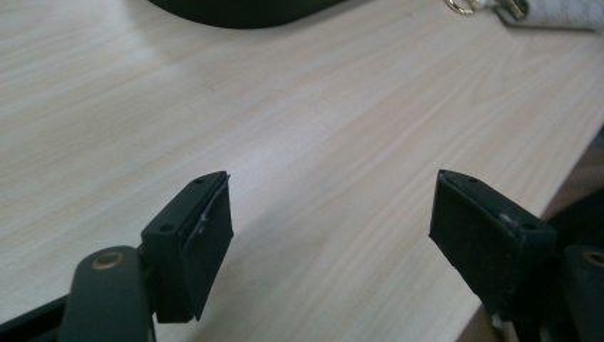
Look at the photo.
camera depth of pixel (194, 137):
0.149 m
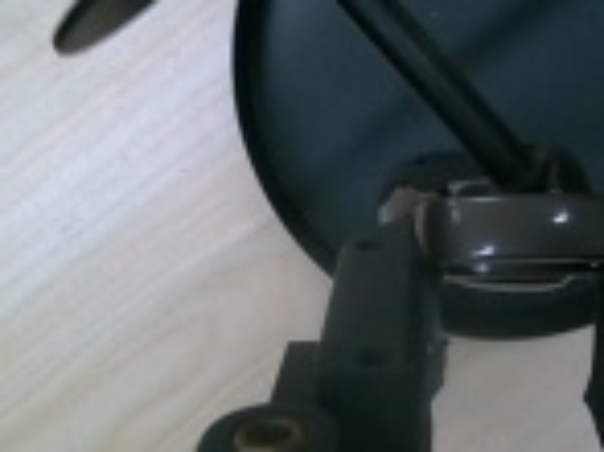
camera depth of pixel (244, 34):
0.266 m
